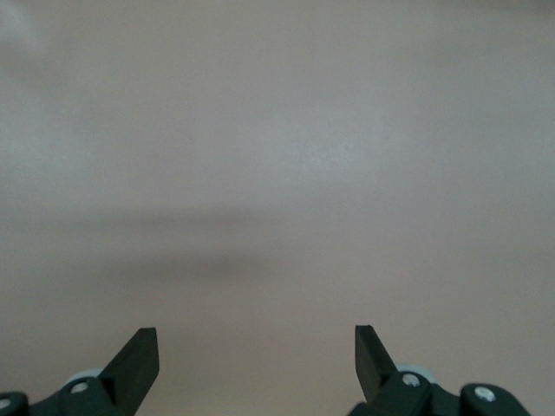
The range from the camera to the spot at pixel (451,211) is 63.3 cm.
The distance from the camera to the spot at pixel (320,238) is 63.0 cm.
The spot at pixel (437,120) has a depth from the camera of 61.8 cm.
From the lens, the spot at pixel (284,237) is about 62.7 cm away.
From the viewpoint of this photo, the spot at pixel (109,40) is 58.7 cm away.
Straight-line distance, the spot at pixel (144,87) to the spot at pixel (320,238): 42.0 cm.
